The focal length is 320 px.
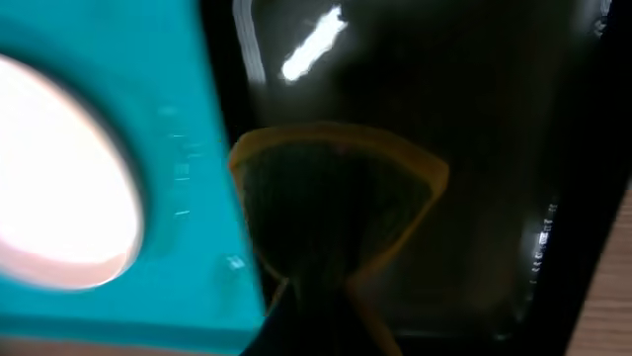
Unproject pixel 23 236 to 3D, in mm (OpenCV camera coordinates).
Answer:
(-238, 49, 260)

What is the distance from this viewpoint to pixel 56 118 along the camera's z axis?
0.21 metres

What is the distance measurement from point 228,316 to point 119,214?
12.3 centimetres

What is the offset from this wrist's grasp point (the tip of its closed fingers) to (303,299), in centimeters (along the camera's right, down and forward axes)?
(-0.2, -0.6, -1.9)

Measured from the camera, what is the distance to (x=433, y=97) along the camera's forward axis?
0.17 m

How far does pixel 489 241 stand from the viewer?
20.8 centimetres

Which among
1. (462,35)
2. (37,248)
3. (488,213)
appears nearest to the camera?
(462,35)

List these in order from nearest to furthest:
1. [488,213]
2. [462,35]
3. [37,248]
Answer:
[462,35]
[488,213]
[37,248]

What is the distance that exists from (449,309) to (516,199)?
10.0 centimetres

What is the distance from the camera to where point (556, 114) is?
0.551 feet

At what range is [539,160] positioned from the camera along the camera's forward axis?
7.07 inches

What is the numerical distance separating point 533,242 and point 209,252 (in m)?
0.23

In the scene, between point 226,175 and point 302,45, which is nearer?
point 302,45

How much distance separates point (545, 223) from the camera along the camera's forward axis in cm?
19.7

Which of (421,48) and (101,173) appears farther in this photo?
(101,173)

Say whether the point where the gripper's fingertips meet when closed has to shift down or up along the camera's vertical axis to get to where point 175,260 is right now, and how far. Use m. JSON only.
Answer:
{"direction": "down", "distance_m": 0.031}

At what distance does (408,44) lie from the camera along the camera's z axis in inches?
6.38

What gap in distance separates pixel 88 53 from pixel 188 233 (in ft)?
0.43

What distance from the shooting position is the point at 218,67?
0.583 ft

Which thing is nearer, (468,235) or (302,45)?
(302,45)

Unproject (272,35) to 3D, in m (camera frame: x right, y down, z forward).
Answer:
(-0.022, -0.074, 0.168)

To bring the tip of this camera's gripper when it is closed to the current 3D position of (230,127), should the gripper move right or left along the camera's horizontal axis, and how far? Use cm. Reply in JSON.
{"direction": "left", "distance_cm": 5.0}

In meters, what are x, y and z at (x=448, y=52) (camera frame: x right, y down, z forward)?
(0.069, -0.063, 0.161)

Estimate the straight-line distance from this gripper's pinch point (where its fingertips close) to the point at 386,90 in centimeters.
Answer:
12.0

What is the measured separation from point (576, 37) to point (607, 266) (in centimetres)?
15.2

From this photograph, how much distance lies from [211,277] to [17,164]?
0.16 metres

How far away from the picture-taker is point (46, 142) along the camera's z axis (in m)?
0.21
